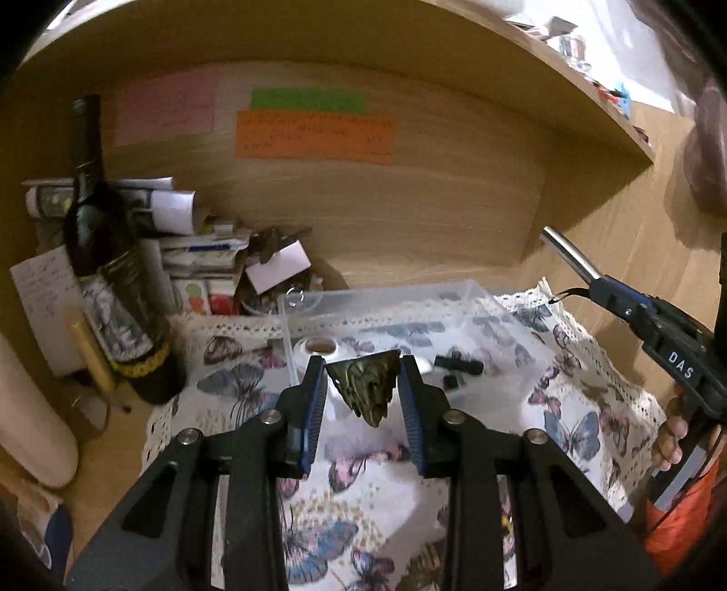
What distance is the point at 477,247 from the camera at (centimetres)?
47.2 centimeters.
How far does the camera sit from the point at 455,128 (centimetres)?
34.0 centimeters.
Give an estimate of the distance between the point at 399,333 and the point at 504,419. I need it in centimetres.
17.7 centimeters.
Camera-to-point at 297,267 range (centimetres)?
31.9 centimeters.
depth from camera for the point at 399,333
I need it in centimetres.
36.8 centimeters.
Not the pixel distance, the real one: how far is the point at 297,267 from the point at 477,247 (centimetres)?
32.7 centimeters.
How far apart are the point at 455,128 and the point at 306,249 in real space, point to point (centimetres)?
28.4 centimeters.
